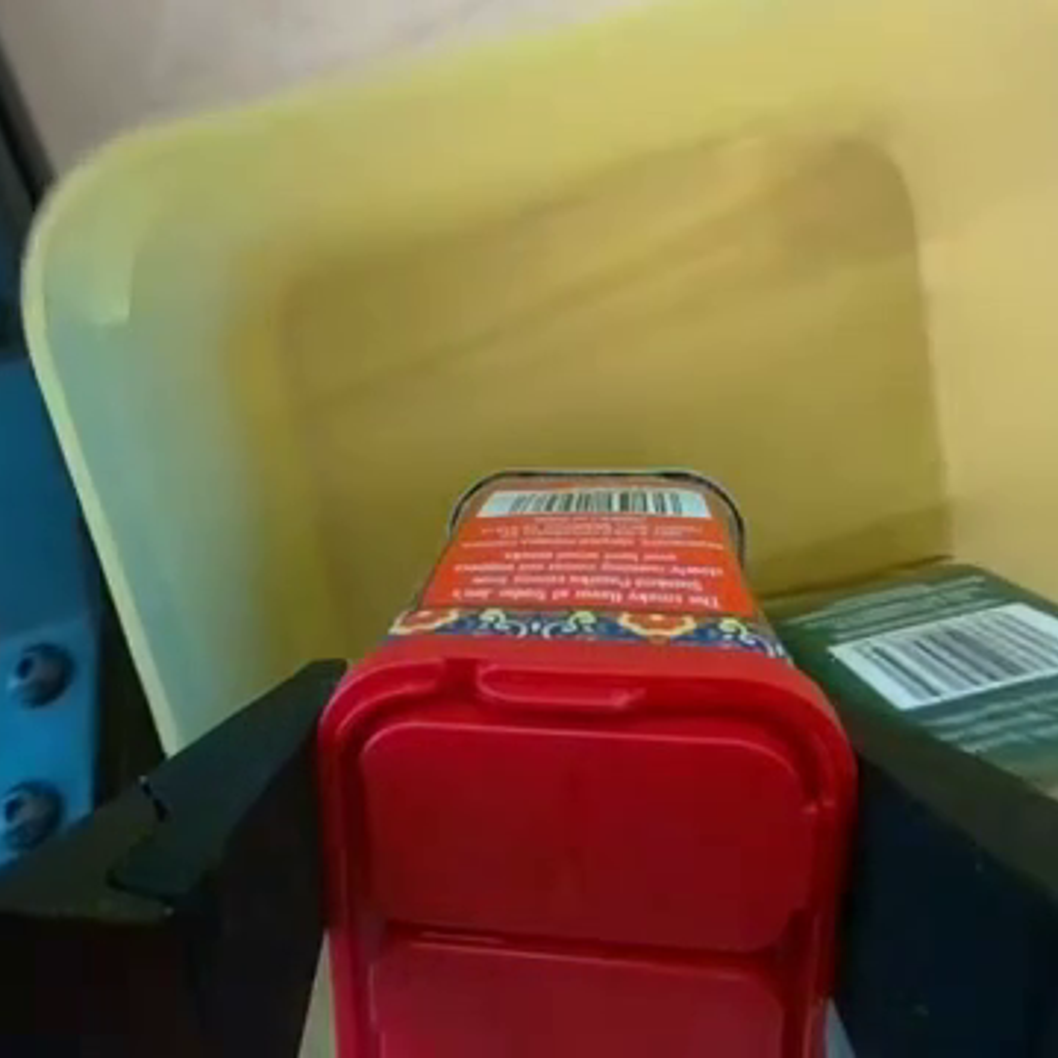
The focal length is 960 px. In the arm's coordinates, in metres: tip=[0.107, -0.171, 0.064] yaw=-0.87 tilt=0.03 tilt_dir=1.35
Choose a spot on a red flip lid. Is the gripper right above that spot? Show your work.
Red flip lid: at (589, 818)
Where the gripper would land: (554, 703)
Gap right in the picture ≈ 0.001 m
Gap up in the picture ≈ 0.006 m, after correcting for the viewing angle (in raw pixels, the point is below the landing spot)
Picture right, in the arm's axes = (cos(yaw), sin(yaw)) = (cos(-0.87), sin(-0.87)) = (0.645, -0.764)
Picture up, in the arm's axes = (-sin(yaw), cos(yaw)) = (0.764, 0.645)
Move = gap right · picture right + gap up · picture up = 0.001 · (0.645, -0.764) + 0.006 · (0.764, 0.645) = (0.005, 0.003) m
New position = tip + move = (0.107, -0.171) + (0.005, 0.003) = (0.112, -0.168) m
Distance to move = √(0.005² + 0.003²) = 0.006 m
Lined up (within 0.02 m)? 0.006 < 0.02, so yes
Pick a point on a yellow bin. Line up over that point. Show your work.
Yellow bin: at (489, 204)
Where the gripper would land: (554, 703)
Gap right in the picture ≈ -0.008 m
Gap up in the picture ≈ 0.055 m
Picture right, in the arm's axes = (cos(yaw), sin(yaw)) = (cos(-0.87), sin(-0.87)) = (0.645, -0.764)
Picture up, in the arm's axes = (-sin(yaw), cos(yaw)) = (0.764, 0.645)
Move = gap right · picture right + gap up · picture up = -0.008 · (0.645, -0.764) + 0.055 · (0.764, 0.645) = (0.037, 0.042) m
New position = tip + move = (0.107, -0.171) + (0.037, 0.042) = (0.144, -0.129) m
Distance to move = √(0.037² + 0.042²) = 0.056 m
Lined up already (within 0.02 m)? 0.056 ≥ 0.02, so no
